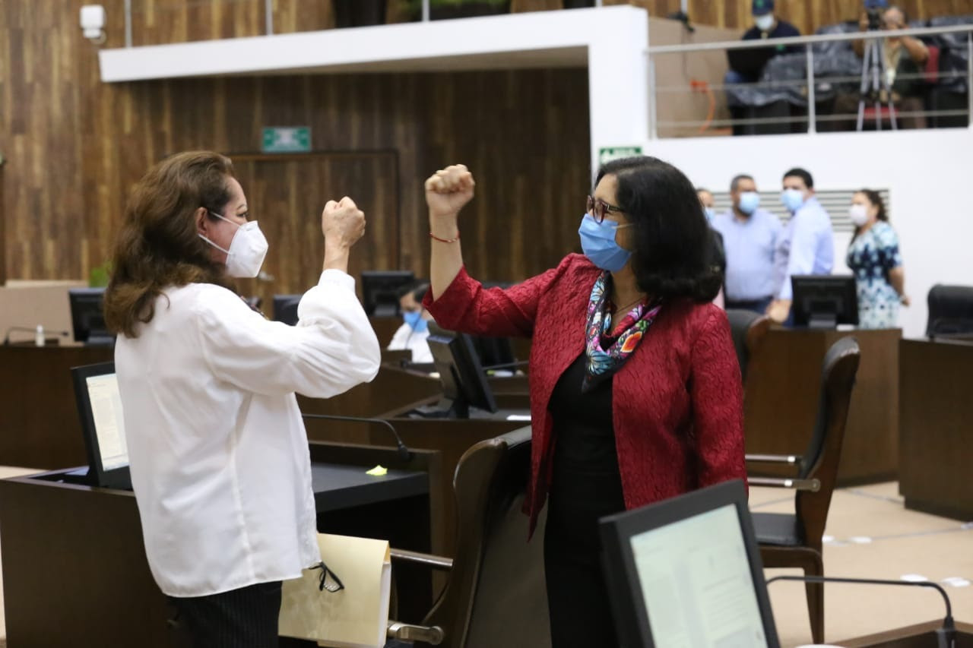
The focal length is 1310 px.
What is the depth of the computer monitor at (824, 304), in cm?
662.1
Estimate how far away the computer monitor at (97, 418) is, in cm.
306.4
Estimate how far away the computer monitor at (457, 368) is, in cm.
430.1
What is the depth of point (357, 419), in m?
3.152
